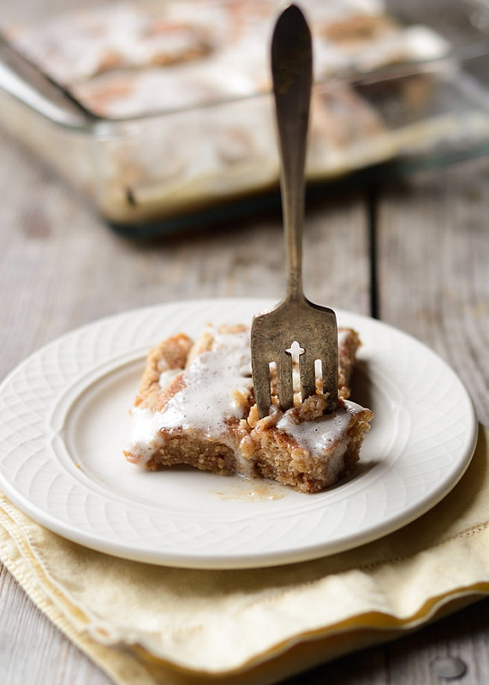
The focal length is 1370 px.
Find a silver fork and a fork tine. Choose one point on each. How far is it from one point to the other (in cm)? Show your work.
Silver fork: at (292, 190), depth: about 47.8 cm
Fork tine: at (261, 384), depth: about 49.7 cm
Offset in the image plane: about 6.9 cm
Depth offset = 49.7 - 47.8 = 1.9 cm
Straight-line distance = sqrt(offset in the image plane^2 + depth offset^2) = sqrt(6.9^2 + 1.9^2) = 7.2 cm
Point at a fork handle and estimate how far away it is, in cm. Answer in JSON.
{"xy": [292, 128], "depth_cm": 47.4}
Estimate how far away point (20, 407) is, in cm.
53.6
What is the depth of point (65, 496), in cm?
48.3
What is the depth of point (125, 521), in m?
0.47
